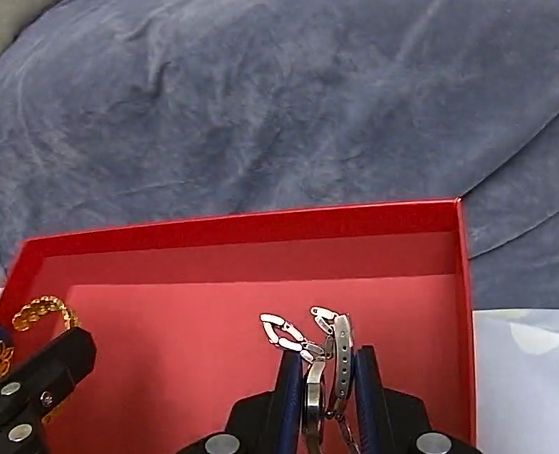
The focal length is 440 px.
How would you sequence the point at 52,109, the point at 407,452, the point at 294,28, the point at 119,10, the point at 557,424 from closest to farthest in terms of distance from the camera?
the point at 407,452 → the point at 557,424 → the point at 294,28 → the point at 119,10 → the point at 52,109

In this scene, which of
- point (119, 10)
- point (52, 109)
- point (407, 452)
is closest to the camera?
point (407, 452)

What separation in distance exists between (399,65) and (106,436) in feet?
1.598

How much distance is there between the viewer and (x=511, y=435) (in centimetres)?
13.4

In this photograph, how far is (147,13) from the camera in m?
0.616

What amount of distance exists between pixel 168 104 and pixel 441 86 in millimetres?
395

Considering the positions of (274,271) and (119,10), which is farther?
(119,10)

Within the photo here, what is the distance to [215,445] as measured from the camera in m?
0.073

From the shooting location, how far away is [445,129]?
51.8 centimetres

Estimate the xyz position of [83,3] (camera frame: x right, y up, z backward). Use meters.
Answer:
(-0.420, 0.468, -0.769)

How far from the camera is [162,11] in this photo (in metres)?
0.598

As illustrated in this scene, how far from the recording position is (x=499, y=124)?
1.599 feet

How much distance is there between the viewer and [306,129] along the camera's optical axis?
594mm

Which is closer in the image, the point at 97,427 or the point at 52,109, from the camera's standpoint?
the point at 97,427

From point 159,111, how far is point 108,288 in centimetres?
46.2

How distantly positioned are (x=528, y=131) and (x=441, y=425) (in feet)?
1.504

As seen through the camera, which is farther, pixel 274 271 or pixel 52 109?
pixel 52 109

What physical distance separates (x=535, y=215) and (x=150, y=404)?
0.534 meters

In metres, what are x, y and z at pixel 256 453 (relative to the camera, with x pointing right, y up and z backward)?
(-0.005, -0.042, -0.074)

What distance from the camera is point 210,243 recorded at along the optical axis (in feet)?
0.661

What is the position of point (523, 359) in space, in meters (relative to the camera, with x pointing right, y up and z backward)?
(0.097, -0.053, -0.150)

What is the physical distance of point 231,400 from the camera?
0.185 metres

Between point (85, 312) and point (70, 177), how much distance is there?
2.129 feet
